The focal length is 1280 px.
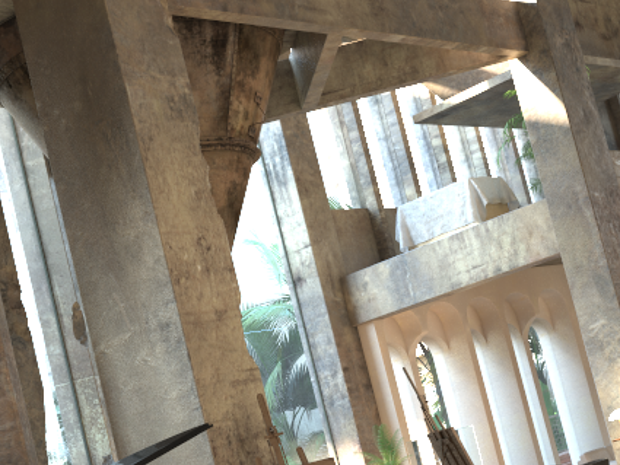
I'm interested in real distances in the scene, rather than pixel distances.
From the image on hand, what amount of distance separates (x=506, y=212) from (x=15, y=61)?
7.48 metres

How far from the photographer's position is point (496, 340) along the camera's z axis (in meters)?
20.1

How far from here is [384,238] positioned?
19.1 meters

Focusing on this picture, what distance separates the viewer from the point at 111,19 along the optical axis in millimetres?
9821

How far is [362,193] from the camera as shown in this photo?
1935cm

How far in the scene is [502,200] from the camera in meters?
17.8

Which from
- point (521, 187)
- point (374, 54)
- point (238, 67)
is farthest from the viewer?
point (521, 187)

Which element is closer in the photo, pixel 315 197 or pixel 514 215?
pixel 514 215

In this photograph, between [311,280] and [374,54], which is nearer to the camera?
[374,54]

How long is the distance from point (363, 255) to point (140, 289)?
9.46 m

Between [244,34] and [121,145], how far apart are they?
3.72 meters

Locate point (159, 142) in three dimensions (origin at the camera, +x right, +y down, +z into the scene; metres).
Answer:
(-1.09, -0.66, 9.77)

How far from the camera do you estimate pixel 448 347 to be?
19571mm

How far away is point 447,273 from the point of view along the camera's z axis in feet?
55.4

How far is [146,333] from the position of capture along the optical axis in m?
9.67

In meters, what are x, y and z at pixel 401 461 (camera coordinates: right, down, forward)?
(1.28, 3.20, 17.75)

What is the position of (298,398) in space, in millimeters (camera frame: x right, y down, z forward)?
(-510, 7703, 59533)

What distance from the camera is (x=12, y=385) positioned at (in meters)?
9.98

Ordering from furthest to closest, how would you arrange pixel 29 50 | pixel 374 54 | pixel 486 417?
pixel 486 417
pixel 374 54
pixel 29 50

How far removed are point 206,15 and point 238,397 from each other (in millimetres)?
3995

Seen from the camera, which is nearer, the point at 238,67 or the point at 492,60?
the point at 238,67

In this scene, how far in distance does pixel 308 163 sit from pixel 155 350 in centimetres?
922

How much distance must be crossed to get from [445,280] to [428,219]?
1.31m
